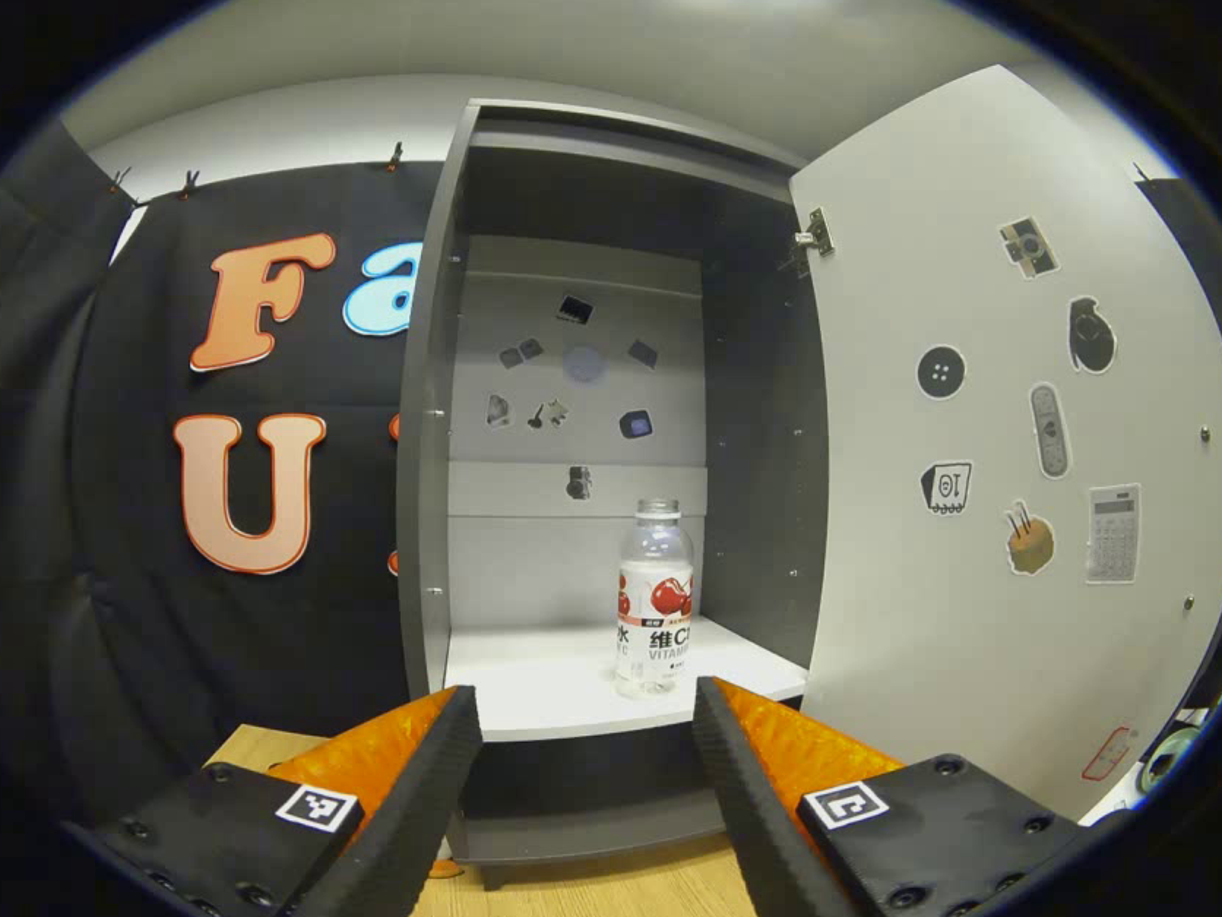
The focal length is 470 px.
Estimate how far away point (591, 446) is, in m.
0.602
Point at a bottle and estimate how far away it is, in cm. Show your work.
Position in the image: (654, 556)
Endpoints: (619, 596), (690, 601)
Size in pixels = √((690 − 619)² + (601 − 596)²) = 71 px
True size ≈ 5.8 cm
Distance = focal length × true size / size in pixels = 470 × 5.8 / 71 = 38.4 cm
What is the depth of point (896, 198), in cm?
25.6
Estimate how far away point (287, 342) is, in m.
0.662
